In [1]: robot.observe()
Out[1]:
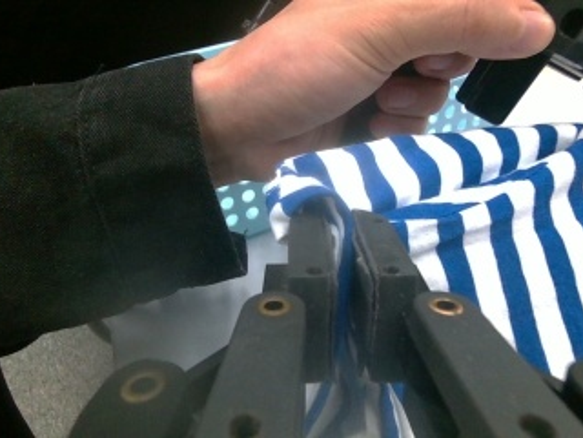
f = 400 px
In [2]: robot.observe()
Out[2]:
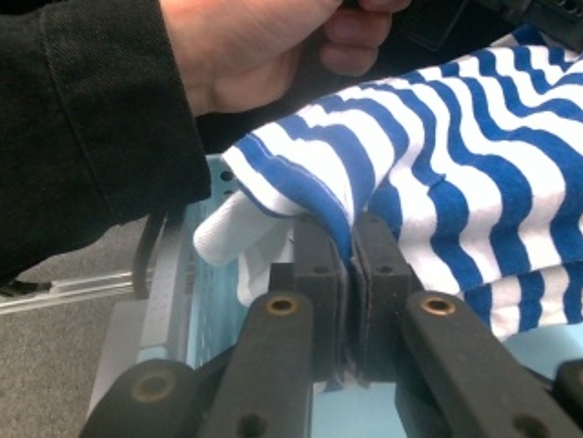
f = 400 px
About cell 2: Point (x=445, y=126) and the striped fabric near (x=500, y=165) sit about 2.8 centimeters from each other.
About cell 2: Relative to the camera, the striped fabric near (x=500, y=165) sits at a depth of 12.5 centimeters.
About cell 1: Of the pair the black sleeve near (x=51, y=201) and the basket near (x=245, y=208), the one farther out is the basket.
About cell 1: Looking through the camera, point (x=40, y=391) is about 100.3 centimeters away.
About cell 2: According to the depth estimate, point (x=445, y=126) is 14.5 centimeters from the camera.
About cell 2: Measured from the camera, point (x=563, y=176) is 11.7 centimeters away.
